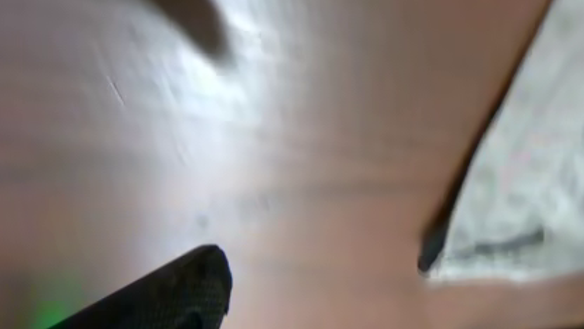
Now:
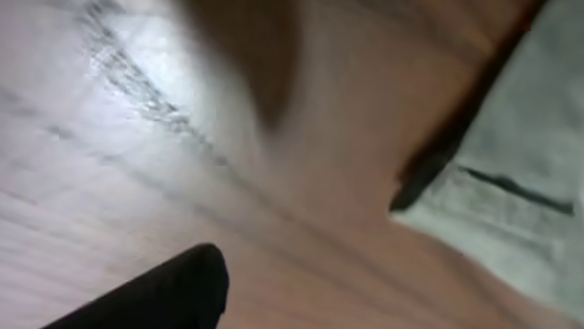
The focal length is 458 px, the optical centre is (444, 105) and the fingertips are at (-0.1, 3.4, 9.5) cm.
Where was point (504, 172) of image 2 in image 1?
[480, 241]
